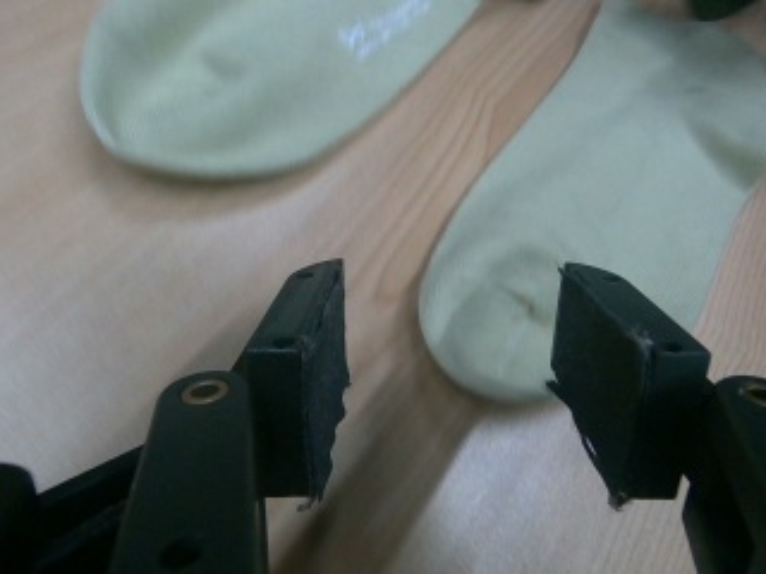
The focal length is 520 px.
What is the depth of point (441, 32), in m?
0.18
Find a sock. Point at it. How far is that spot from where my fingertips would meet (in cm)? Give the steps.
Where the fingertips would meet: at (449, 321), depth ≈ 11.4 cm
Sock: at (613, 187), depth ≈ 16.6 cm
Ahead = object depth − fingertip depth = 16.6 − 11.4 = 5.2 cm
Right of the fingertips ≈ 5.8 cm
Down from the fingertips ≈ -4.0 cm
Distance = √(ahead² + right² + down²) = √(5.2² + 5.8² + (-4.0)²) = 8.8 cm
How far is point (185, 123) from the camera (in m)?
0.14
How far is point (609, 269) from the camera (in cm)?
15.2
